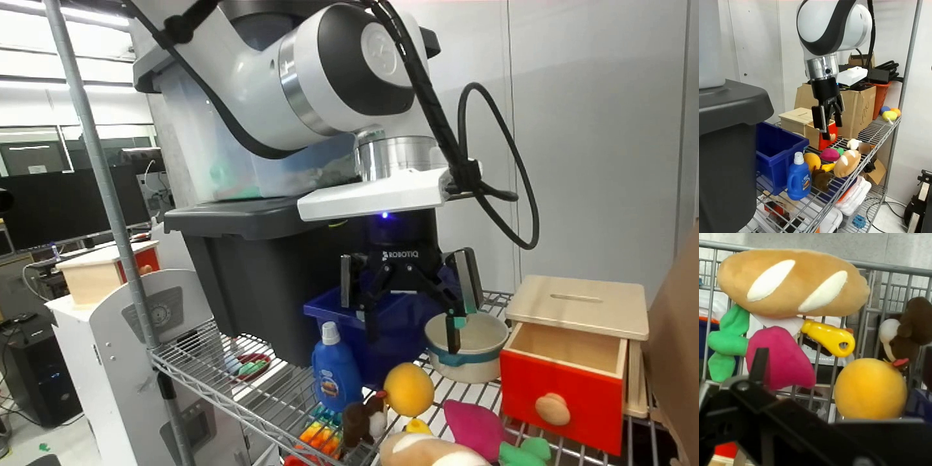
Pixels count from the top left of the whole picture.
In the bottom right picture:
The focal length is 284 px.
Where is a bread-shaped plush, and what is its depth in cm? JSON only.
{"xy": [793, 283], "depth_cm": 23.8}
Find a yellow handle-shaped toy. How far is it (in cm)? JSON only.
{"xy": [829, 337], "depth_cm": 28.5}
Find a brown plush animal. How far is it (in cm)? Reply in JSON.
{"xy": [919, 322], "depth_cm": 25.3}
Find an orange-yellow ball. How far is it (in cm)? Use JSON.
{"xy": [870, 389], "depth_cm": 25.1}
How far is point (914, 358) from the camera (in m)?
0.264
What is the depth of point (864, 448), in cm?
7.6
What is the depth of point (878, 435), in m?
0.091
